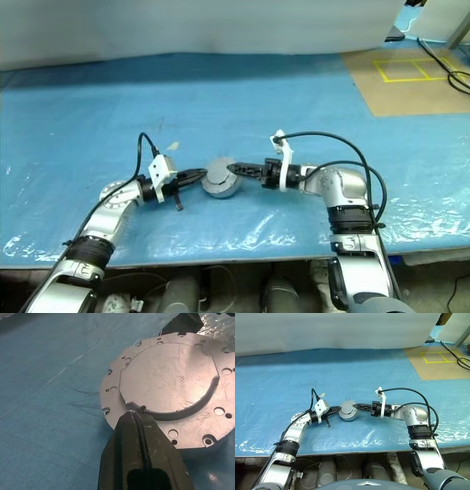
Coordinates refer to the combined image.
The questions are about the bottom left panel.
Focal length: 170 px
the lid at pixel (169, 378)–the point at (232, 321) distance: 22.1 cm
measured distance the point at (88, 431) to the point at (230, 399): 10.2 cm
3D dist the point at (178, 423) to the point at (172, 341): 7.3 cm
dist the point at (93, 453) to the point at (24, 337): 34.3 cm
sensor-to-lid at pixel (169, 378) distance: 11.2 cm
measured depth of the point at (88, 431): 13.8 cm
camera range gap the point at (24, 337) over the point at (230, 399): 25.7 cm
